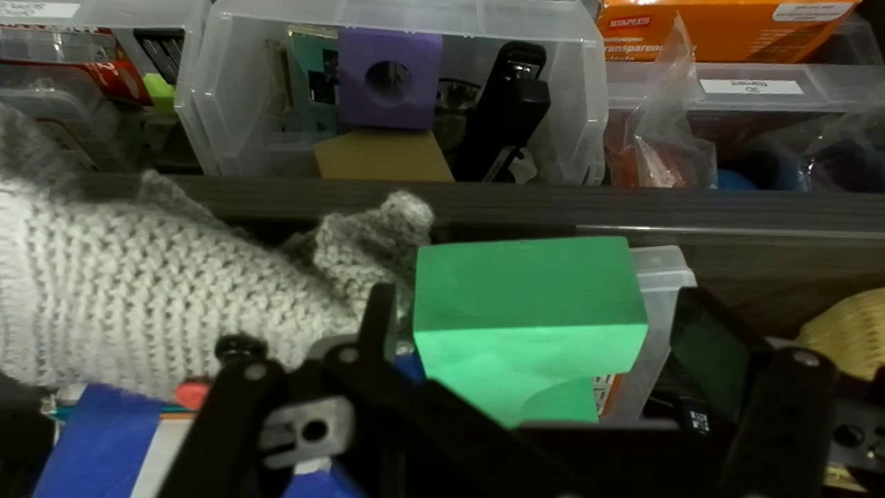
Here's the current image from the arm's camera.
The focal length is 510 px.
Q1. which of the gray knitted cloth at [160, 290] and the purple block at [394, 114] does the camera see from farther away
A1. The purple block.

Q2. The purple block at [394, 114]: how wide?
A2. 7.5 cm.

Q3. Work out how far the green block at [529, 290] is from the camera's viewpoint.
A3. 16.5 cm.

